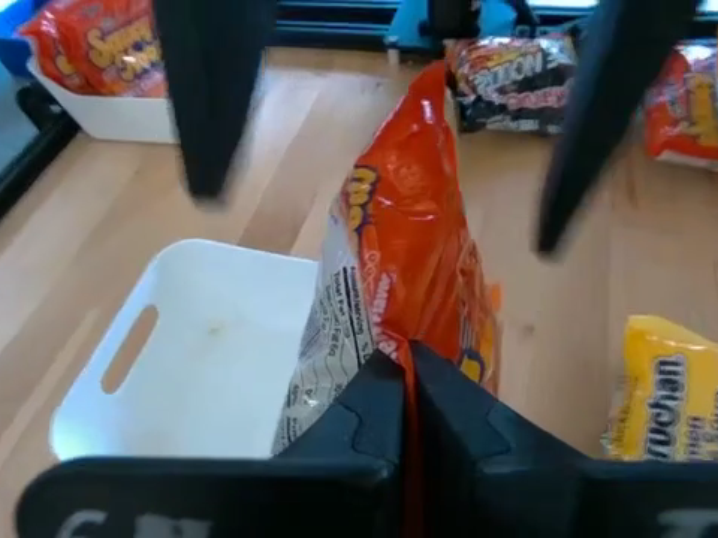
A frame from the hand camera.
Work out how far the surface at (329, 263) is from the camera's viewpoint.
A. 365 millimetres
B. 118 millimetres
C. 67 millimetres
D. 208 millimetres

B.

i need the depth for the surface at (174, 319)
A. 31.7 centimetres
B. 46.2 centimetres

A.

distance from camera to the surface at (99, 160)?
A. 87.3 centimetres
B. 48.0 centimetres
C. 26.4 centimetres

B.

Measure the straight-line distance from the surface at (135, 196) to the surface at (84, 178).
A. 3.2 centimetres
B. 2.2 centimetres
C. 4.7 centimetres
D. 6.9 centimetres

D.

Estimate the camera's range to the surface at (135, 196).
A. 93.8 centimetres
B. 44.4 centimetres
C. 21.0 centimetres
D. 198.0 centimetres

B.

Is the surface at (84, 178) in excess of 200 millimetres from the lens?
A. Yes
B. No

A.

